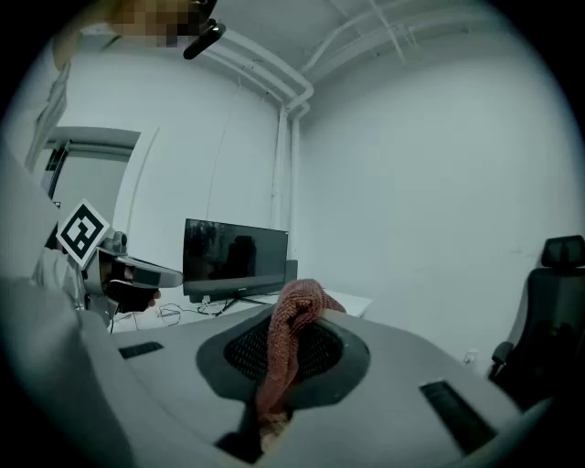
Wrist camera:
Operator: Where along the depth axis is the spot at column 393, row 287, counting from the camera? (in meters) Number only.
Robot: 0.768
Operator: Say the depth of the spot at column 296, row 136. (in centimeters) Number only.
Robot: 138.2
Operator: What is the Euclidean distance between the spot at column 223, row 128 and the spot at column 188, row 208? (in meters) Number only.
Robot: 0.725
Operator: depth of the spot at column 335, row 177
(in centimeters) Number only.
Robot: 115.2
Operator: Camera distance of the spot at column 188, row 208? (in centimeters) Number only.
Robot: 74.6
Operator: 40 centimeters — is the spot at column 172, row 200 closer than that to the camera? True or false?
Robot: False.
